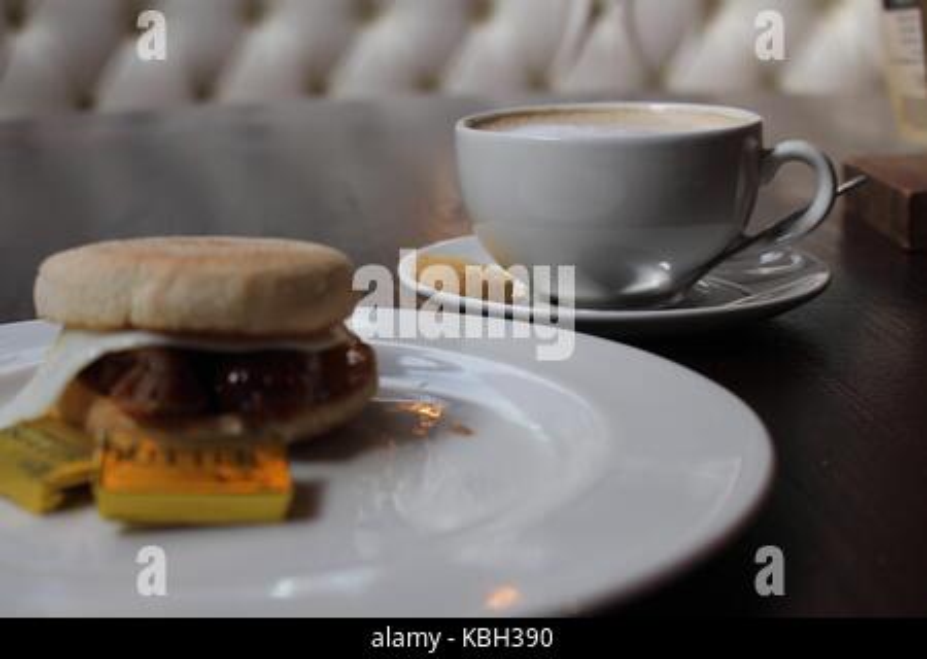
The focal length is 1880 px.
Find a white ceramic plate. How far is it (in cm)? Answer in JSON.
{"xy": [682, 318], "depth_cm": 60.5}
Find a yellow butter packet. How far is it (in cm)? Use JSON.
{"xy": [192, 480], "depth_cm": 48.6}
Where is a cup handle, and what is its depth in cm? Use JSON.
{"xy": [802, 215], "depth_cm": 67.9}
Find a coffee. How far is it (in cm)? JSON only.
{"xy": [606, 122], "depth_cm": 71.8}
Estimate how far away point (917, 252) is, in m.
0.743
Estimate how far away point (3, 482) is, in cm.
49.6
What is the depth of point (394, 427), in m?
0.553
